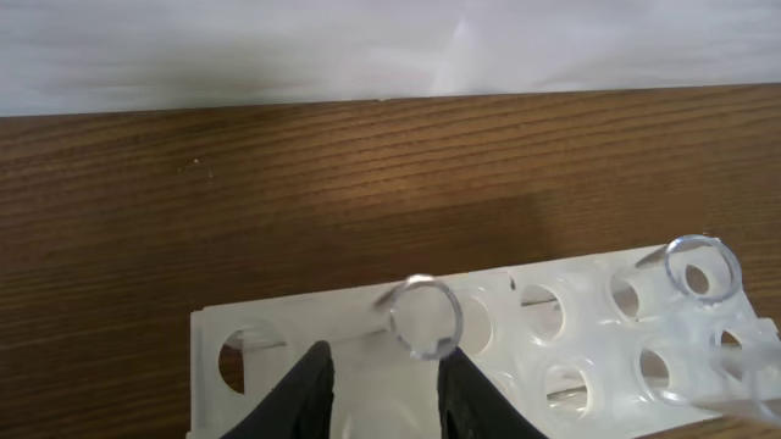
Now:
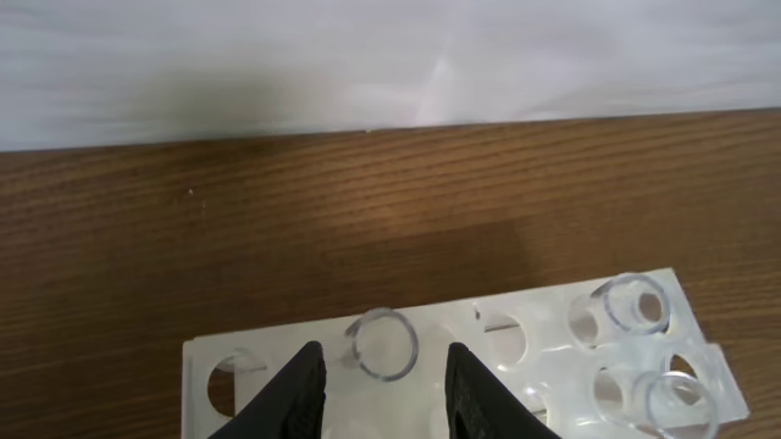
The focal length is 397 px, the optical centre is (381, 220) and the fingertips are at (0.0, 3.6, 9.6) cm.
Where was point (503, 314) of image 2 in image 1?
[539, 285]
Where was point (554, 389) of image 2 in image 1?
[596, 365]
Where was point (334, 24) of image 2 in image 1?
out of view
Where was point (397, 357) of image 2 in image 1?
[433, 331]
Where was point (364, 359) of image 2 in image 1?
[400, 331]
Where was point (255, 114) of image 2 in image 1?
[262, 80]
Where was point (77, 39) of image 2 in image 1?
out of view
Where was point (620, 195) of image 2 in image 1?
[644, 170]
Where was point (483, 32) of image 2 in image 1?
out of view
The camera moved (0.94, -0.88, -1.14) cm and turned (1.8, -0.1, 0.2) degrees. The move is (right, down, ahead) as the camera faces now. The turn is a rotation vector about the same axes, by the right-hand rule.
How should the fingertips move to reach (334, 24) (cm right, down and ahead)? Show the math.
Same point in image 1: out of view, so can't triangulate
Depth by eye ≈ 19.8 cm
Right of the camera = (x - centre x) × depth / focal length = (334 - 381) × 19.8 / 397 = -2.3 cm
Down from the camera = (y - centre y) × depth / focal length = (24 - 220) × 19.8 / 397 = -9.8 cm
Offset = (right, down, depth) - fingertips = (-2.3, -9.8, 19.8) - (0.0, 3.6, 9.6) = (-2.3, -13.4, 10.2) cm
Would the fingertips close on that exact spot? no
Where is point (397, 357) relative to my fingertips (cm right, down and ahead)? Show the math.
Same point in image 1: (433, 331)
Lens distortion: small
Corrected for the turn = (433, 331) rotated by (-1.8, 0.1, -0.2) degrees = (435, 344)
Parallax in x = 435 - 397 = 38 px
Pixels from centre = 435 - 381 = 54 px
Depth = (focal length × move right - pixels from centre × move ahead) / parallax = (397 × 0.94 - 54 × (-1.14)) / 38 = (373.18 - (-61.56)) / 38 = 434.74 / 38 = 11.4 cm
Right of the camera = (x - centre x) × depth / focal length = (397 - 381) × 11.4 / 397 = 0.5 cm
Down from the camera = (y - centre y) × depth / focal length = (357 - 220) × 11.4 / 397 = 3.9 cm
Offset = (right, down, depth) - fingertips = (0.5, 3.9, 11.4) - (0.0, 3.6, 9.6) = (0.5, 0.3, 1.8) cm
Would the fingertips close on that exact spot? maybe
